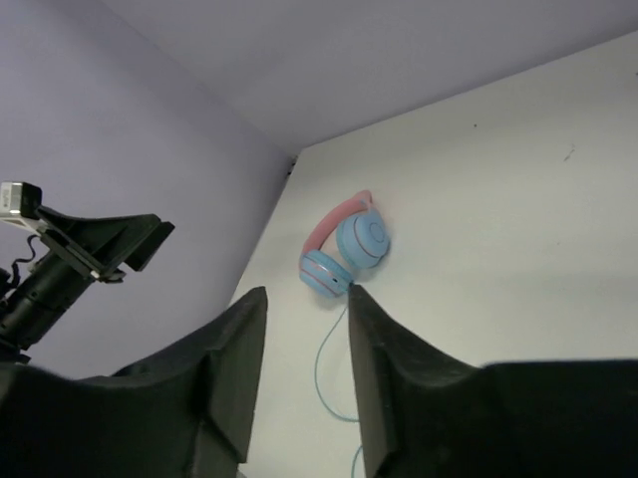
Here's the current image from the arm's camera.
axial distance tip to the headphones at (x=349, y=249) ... 29 centimeters
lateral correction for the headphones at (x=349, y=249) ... right
